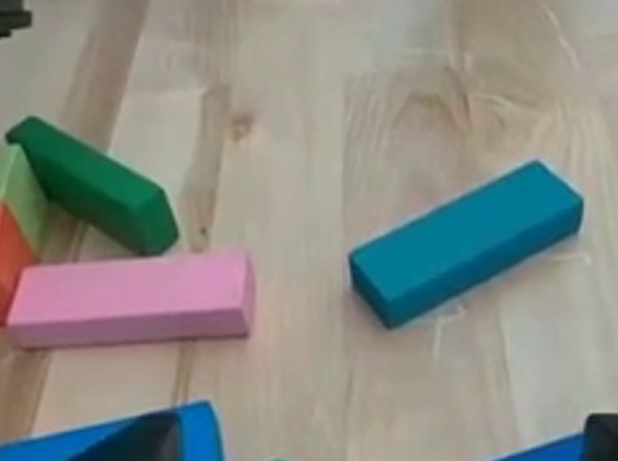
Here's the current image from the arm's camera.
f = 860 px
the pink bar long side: 3.1 inches
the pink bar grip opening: 1.0 inches
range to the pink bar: 10.4 inches
